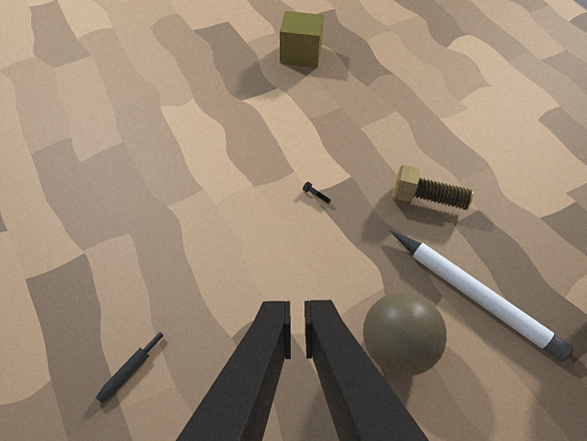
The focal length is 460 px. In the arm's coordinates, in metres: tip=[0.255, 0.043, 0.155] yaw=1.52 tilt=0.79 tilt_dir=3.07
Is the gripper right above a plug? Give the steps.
Plug: at (127, 370)
Spot straight below the gripper: (293, 399)
Offset right in the image ≈ -0.096 m
Offset up in the image ≈ 0.015 m
Image right, in the arm's axes = (cos(yaw), sin(yaw)) = (cos(1.52), sin(1.52)) = (0.051, 0.999)
Image up, in the arm's axes = (-sin(yaw), cos(yaw)) = (-0.999, 0.051)
Move = offset right × image right + offset up × image up = -0.096 × (0.051, 0.999) + 0.015 × (-0.999, 0.051) = (-0.020, -0.095) m
Target = tip + move = (0.255, 0.043) + (-0.020, -0.095) = (0.235, -0.052) m
Distance to move = √((-0.020)² + (-0.095)²) = 0.097 m
Lined up (within 0.02 m)? 0.097 ≥ 0.02, so no
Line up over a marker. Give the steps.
Marker: at (488, 299)
Spot straight below the gripper: (293, 399)
Offset right in the image ≈ 0.123 m
Offset up in the image ≈ 0.055 m
Image right, in the arm's axes = (cos(yaw), sin(yaw)) = (cos(1.52), sin(1.52)) = (0.051, 0.999)
Image up, in the arm's axes = (-sin(yaw), cos(yaw)) = (-0.999, 0.051)
Move = offset right × image right + offset up × image up = 0.123 × (0.051, 0.999) + 0.055 × (-0.999, 0.051) = (-0.049, 0.126) m
Target = tip + move = (0.255, 0.043) + (-0.049, 0.126) = (0.206, 0.169) m
Distance to move = √((-0.049)² + 0.126²) = 0.135 m
Already lined up (within 0.02 m)? 0.135 ≥ 0.02, so no
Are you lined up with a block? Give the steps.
Block: at (301, 39)
Spot straight below the gripper: (293, 399)
Offset right in the image ≈ 0.011 m
Offset up in the image ≈ 0.289 m
Image right, in the arm's axes = (cos(yaw), sin(yaw)) = (cos(1.52), sin(1.52)) = (0.051, 0.999)
Image up, in the arm's axes = (-sin(yaw), cos(yaw)) = (-0.999, 0.051)
Move = offset right × image right + offset up × image up = 0.011 × (0.051, 0.999) + 0.289 × (-0.999, 0.051) = (-0.288, 0.026) m
Target = tip + move = (0.255, 0.043) + (-0.288, 0.026) = (-0.033, 0.069) m
Distance to move = √((-0.288)² + 0.026²) = 0.289 m
Lined up (within 0.02 m)? 0.289 ≥ 0.02, so no
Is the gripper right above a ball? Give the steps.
Ball: at (404, 333)
Spot straight below the gripper: (293, 399)
Offset right in the image ≈ 0.058 m
Offset up in the image ≈ 0.022 m
Image right, in the arm's axes = (cos(yaw), sin(yaw)) = (cos(1.52), sin(1.52)) = (0.051, 0.999)
Image up, in the arm's axes = (-sin(yaw), cos(yaw)) = (-0.999, 0.051)
Move = offset right × image right + offset up × image up = 0.058 × (0.051, 0.999) + 0.022 × (-0.999, 0.051) = (-0.019, 0.059) m
Target = tip + move = (0.255, 0.043) + (-0.019, 0.059) = (0.236, 0.102) m
Distance to move = √((-0.019)² + 0.059²) = 0.062 m
Lined up (within 0.02 m)? 0.062 ≥ 0.02, so no
